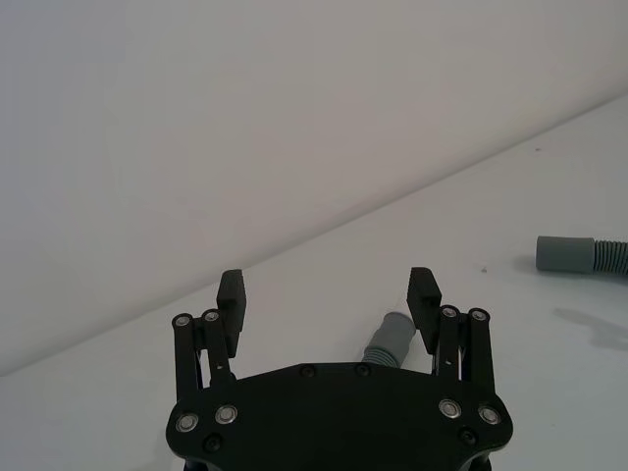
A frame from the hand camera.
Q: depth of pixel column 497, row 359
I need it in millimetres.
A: 249 mm
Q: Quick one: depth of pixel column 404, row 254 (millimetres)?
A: 355 mm
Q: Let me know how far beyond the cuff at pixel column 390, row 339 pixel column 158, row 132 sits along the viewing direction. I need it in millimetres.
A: 51 mm
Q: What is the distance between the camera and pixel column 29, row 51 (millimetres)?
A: 250 mm
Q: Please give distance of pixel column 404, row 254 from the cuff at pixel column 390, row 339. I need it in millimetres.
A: 118 mm
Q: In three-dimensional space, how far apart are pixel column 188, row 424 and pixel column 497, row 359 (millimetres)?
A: 218 mm
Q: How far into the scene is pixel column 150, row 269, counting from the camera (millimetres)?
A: 351 mm
